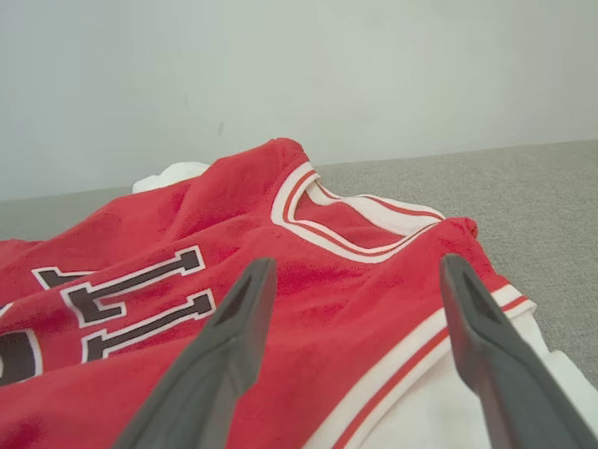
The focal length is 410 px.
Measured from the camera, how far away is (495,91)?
0.503 meters

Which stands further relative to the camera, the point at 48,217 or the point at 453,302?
the point at 48,217

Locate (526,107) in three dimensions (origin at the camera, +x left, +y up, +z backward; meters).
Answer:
(-0.294, 0.154, -0.506)

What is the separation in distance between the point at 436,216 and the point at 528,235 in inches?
2.46

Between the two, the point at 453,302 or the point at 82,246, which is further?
the point at 82,246

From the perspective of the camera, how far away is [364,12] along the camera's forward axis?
0.485m

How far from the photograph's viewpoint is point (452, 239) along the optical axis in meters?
0.203

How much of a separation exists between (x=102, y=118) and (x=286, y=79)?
24.1cm

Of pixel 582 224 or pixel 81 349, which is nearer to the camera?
pixel 81 349

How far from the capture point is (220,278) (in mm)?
222

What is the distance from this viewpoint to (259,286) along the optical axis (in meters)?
0.101

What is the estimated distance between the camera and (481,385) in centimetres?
7.4

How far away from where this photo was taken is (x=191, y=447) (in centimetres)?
6.5

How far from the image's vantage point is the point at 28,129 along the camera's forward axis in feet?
1.961

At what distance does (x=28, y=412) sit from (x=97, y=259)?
0.118 m

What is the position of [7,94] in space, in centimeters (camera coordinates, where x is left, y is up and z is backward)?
(35.5, 15.8, -58.0)

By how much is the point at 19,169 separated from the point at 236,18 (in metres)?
0.363

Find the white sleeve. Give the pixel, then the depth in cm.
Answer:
[438, 444], 14.3 cm
